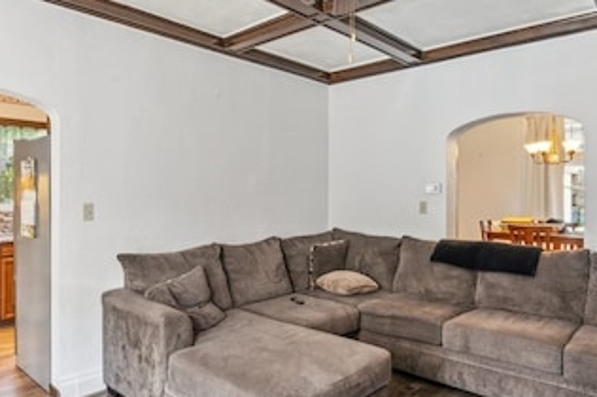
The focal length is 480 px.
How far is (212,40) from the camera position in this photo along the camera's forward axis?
4.07m

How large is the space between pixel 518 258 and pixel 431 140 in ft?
4.77

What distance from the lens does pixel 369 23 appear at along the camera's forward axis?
3803 mm

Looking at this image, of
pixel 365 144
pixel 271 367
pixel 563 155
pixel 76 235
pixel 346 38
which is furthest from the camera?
pixel 563 155

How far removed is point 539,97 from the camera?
4.11m

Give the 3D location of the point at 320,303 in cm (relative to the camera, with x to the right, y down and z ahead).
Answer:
(17, 87, 391)

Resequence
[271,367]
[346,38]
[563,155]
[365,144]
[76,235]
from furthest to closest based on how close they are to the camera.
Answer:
[563,155], [365,144], [346,38], [76,235], [271,367]

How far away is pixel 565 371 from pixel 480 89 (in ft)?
8.19

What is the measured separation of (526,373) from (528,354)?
140 mm

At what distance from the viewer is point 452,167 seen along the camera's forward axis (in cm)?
474

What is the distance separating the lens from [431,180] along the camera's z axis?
187 inches

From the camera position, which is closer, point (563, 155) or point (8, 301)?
point (8, 301)

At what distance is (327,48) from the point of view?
14.6 ft

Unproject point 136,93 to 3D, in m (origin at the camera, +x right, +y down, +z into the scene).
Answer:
(-1.24, -0.78, 3.64)

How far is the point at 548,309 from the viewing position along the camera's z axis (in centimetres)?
357

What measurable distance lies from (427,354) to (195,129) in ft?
8.43

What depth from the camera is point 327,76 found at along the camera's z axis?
5322mm

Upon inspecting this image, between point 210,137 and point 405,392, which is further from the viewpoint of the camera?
point 210,137

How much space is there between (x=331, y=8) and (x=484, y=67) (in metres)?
1.71

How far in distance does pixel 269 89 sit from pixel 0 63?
7.98 ft

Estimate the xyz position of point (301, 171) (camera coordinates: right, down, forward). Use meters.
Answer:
(0.01, -0.27, 5.17)

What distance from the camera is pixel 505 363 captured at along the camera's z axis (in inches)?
125

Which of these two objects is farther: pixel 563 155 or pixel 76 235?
pixel 563 155
